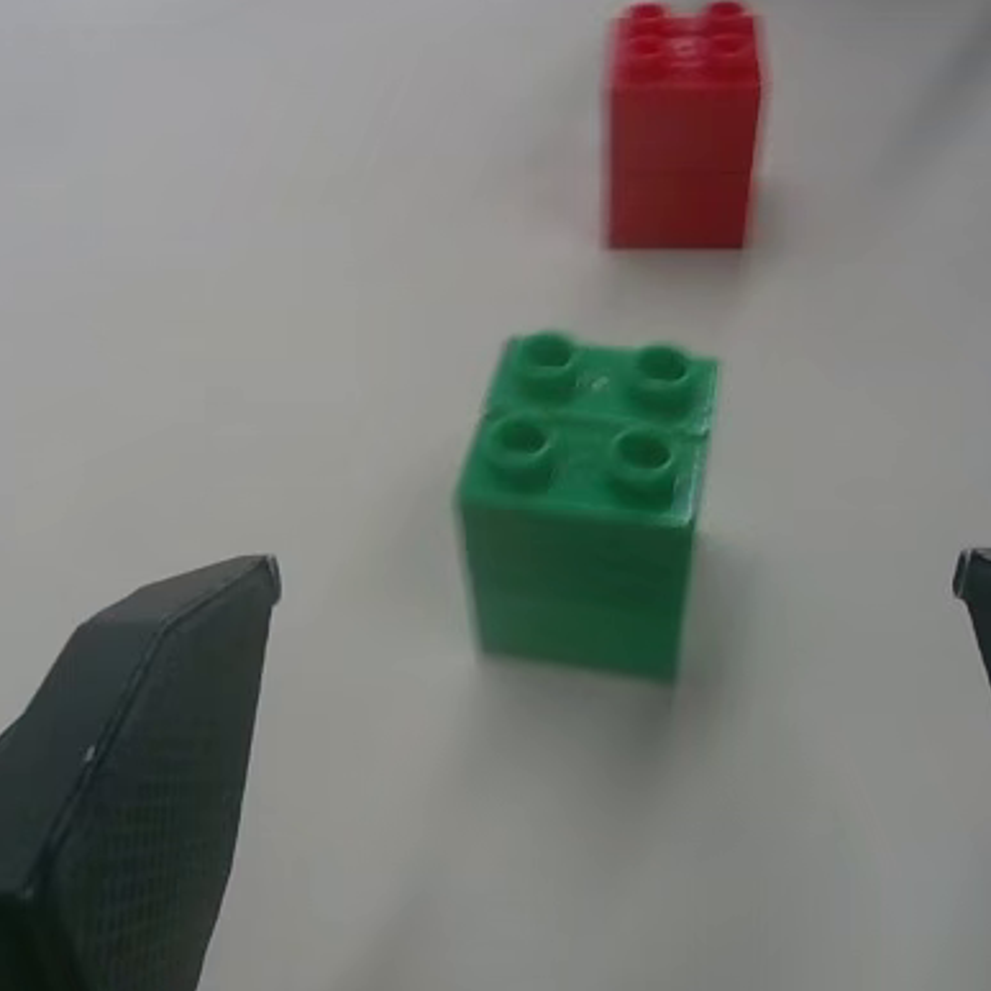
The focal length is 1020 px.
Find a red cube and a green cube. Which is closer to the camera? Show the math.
Red cube: at (684, 121), depth ≈ 19.8 cm
Green cube: at (590, 498), depth ≈ 13.0 cm
Depths: 13.0 < 19.8
Closer to the camera: green cube
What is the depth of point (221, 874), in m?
0.082
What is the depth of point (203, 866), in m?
0.077
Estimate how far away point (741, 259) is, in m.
0.212
